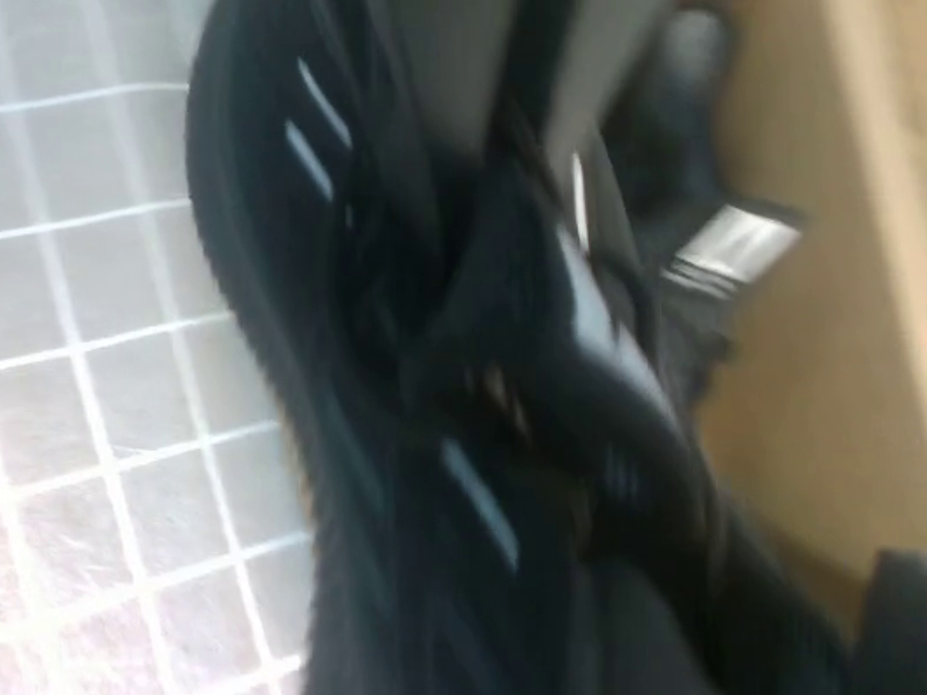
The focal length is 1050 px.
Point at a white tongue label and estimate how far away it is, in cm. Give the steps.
Position in the image: (739, 243)
Edge pixels: (703, 226), (755, 278)
Span in the image = √((755 − 703)² + (278 − 226)²) = 74 px
Physical span ≈ 2.9 cm
Distance from the camera = focal length × physical span ÷ span in the image = 1050 × 2.9 ÷ 74 = 41.1 cm
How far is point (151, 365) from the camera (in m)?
0.42
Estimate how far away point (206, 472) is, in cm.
42.2
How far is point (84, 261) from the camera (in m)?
0.41
